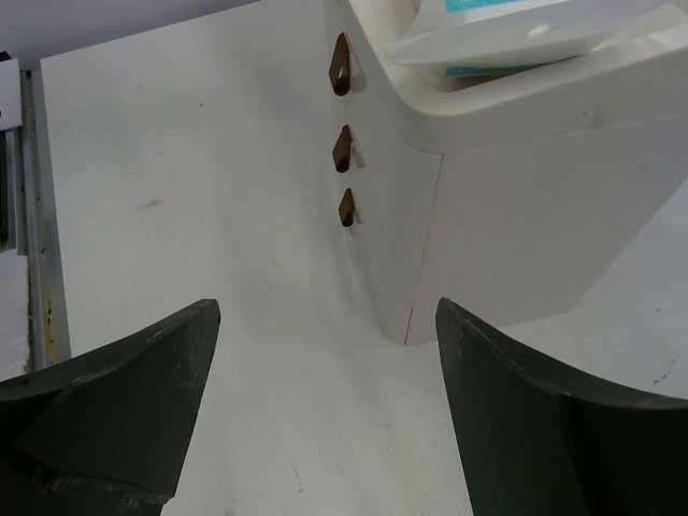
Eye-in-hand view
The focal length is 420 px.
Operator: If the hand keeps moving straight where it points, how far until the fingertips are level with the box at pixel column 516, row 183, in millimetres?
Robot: Approx. 92 mm
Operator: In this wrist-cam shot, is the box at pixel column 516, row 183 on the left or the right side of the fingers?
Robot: Right
